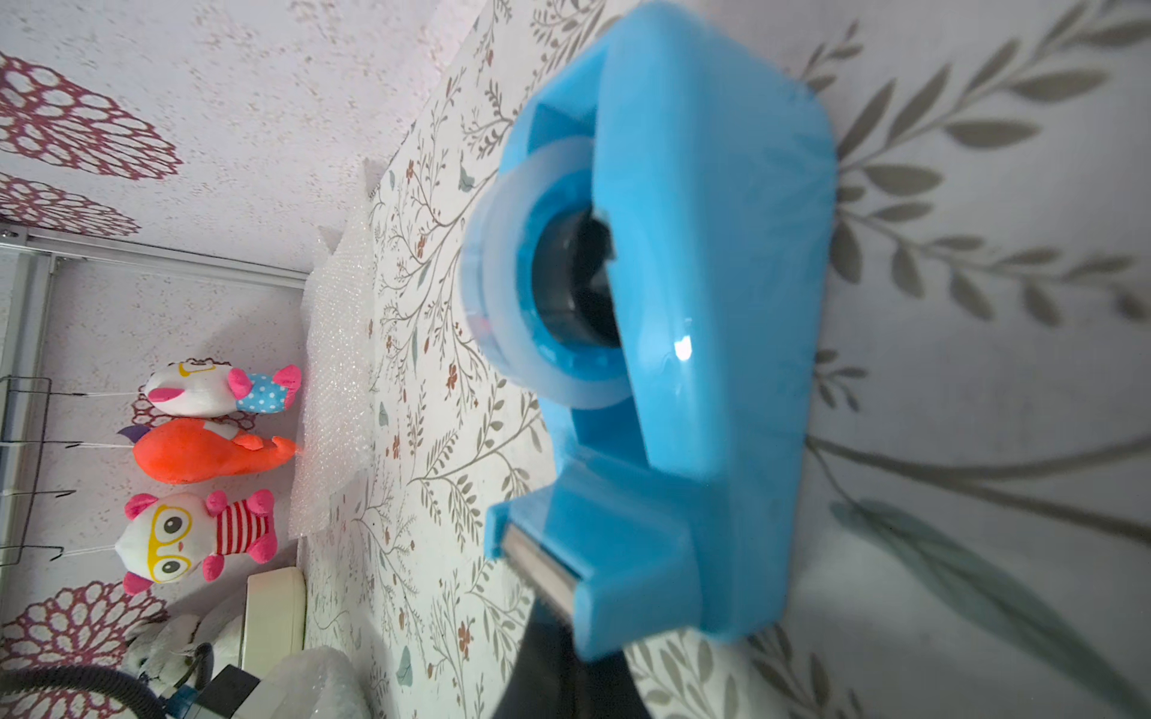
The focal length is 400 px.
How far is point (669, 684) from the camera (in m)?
0.096
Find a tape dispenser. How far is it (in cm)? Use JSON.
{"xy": [684, 311], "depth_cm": 5.6}
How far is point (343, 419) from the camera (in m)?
0.424
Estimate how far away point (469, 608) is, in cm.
18.1
